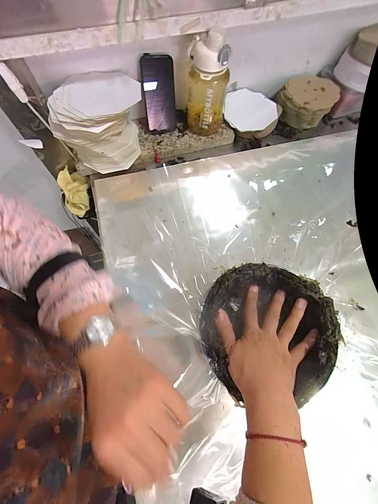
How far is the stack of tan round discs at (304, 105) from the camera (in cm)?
60.0
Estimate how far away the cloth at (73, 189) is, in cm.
59.0
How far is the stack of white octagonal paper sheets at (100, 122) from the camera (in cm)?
49.3
